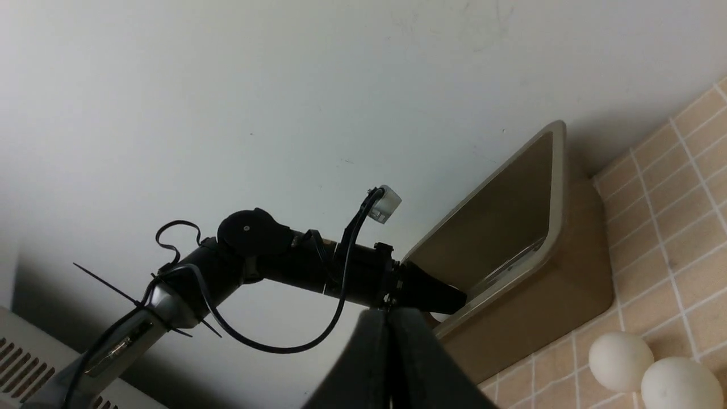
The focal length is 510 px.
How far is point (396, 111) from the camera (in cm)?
62.2
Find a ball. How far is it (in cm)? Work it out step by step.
Pixel: (619, 354)
Edge pixels: (604, 386), (633, 334)
Apparent span = √((633 - 604)² + (386 - 334)²) = 60 px
Actual span ≈ 3.9 cm
Depth = focal length × actual span / apparent span = 510 × 3.9 / 60 = 33.1 cm
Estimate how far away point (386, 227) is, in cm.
73.6
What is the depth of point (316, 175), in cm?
71.5
